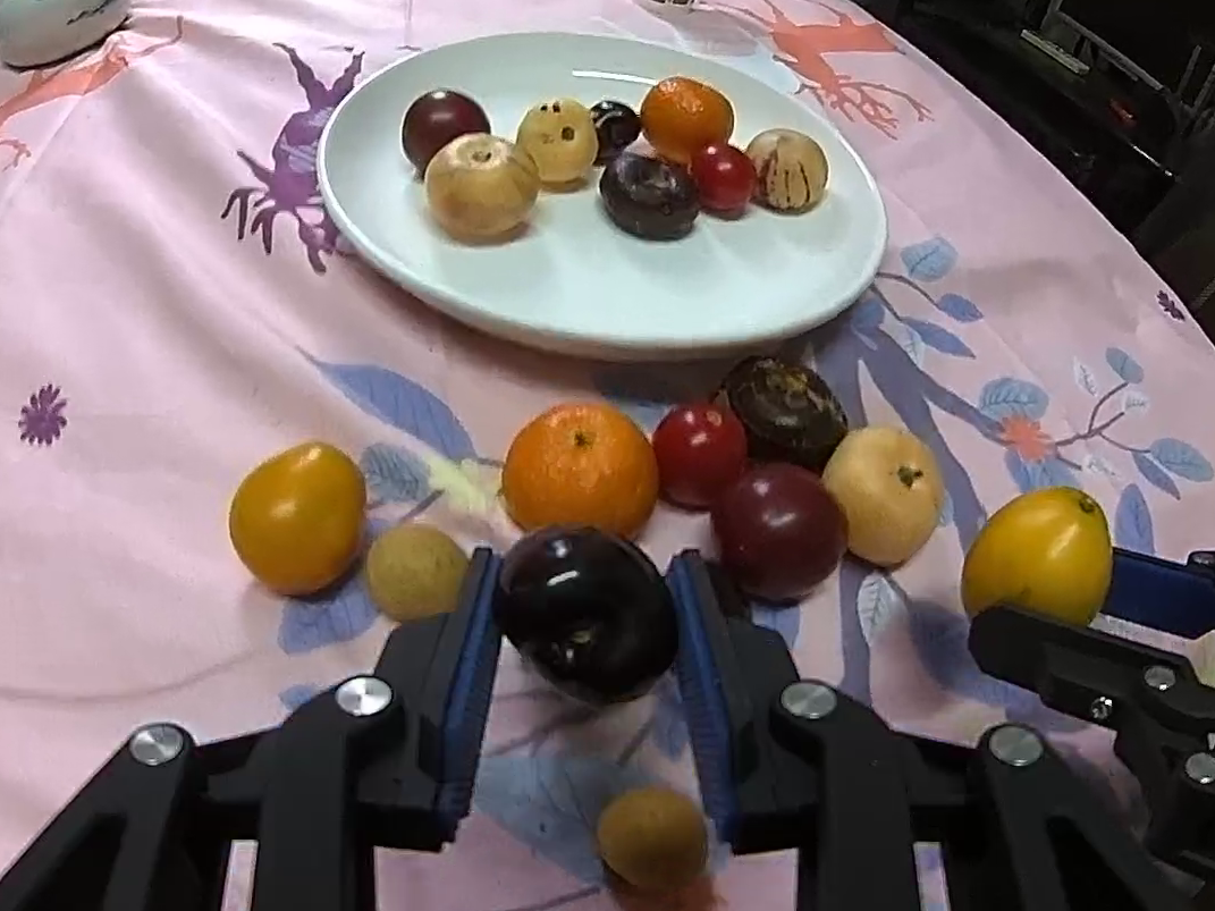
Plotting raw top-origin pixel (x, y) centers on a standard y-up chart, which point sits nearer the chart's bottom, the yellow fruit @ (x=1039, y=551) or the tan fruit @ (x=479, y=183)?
the tan fruit
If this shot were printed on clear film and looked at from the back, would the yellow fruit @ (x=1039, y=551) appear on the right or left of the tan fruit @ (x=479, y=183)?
left
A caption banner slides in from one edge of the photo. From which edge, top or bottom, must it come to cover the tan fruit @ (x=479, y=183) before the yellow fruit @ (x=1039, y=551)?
top
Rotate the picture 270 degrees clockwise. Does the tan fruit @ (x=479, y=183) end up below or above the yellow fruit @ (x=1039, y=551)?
below
